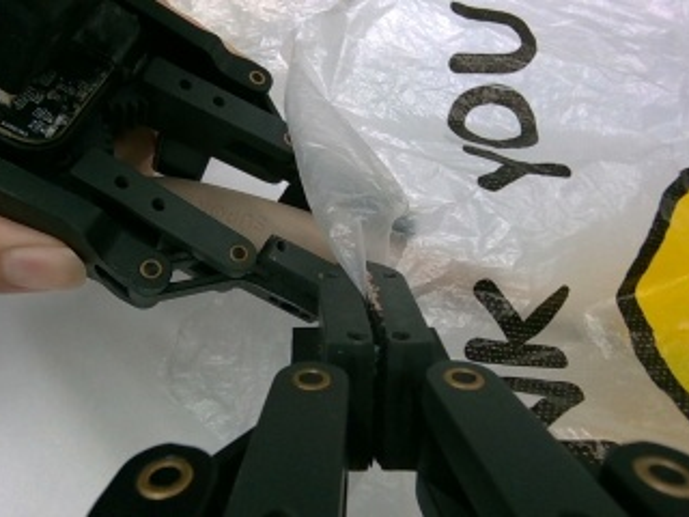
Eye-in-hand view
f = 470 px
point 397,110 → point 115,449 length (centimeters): 20
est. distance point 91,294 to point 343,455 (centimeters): 20
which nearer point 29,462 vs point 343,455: point 343,455
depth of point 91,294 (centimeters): 22
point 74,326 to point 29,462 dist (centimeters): 6
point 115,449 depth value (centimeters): 18
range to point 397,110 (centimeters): 24
